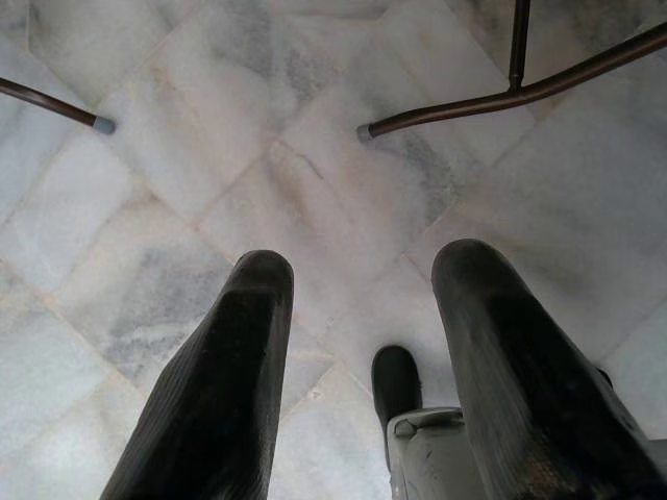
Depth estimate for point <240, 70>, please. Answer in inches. Estimated at 28.1 inches.
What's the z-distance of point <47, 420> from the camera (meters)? The depth is 0.678 meters.
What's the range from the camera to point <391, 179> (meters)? I'd estimate 0.681 meters.
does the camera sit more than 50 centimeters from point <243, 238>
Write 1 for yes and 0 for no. 1
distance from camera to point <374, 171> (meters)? 0.684 meters, roughly.
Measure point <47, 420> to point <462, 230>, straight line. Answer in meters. Looks like 0.729 meters.
